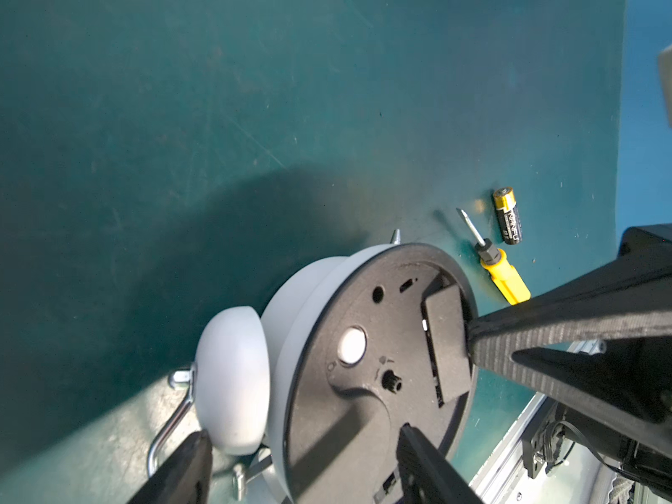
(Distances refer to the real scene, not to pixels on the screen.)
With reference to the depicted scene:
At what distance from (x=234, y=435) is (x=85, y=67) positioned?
0.396 ft

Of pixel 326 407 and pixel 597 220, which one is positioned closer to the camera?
pixel 326 407

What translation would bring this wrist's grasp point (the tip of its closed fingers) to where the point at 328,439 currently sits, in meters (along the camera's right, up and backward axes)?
(0.007, -0.005, -0.004)

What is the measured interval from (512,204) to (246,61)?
227 millimetres

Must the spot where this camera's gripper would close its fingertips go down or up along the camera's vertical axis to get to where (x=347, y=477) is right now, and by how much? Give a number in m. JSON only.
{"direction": "down", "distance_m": 0.021}

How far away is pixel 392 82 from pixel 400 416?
0.542 ft

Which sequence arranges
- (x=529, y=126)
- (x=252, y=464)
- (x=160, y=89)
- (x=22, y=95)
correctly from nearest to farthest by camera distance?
(x=22, y=95) < (x=160, y=89) < (x=252, y=464) < (x=529, y=126)

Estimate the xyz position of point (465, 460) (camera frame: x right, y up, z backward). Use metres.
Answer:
(0.121, -0.185, -0.268)

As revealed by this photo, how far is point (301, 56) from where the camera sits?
135 mm

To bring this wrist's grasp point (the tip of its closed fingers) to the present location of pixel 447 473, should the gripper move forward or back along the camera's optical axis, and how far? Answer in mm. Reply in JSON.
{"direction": "back", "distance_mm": 21}

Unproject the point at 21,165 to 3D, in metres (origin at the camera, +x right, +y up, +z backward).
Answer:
(-0.096, 0.025, -0.078)

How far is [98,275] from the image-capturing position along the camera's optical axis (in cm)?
9.1

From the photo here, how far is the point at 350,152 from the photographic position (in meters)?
0.16

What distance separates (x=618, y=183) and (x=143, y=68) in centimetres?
62.8

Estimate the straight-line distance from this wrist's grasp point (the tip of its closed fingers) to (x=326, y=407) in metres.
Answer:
0.009

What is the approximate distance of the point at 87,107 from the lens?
88 mm

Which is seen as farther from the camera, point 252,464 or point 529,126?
point 529,126

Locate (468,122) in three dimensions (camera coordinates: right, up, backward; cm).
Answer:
(9.5, 8.8, -22.3)

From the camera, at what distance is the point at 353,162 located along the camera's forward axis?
15.9 centimetres

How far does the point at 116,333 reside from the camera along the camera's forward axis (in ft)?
0.31

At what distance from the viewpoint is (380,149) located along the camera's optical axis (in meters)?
0.17

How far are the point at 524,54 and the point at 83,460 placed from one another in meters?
0.38

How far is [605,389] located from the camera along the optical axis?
0.12m

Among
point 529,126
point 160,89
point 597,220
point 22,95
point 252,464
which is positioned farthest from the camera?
point 597,220

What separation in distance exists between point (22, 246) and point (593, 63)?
1.706 feet

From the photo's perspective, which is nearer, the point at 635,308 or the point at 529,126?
the point at 635,308

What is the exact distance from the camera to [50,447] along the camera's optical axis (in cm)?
8.4
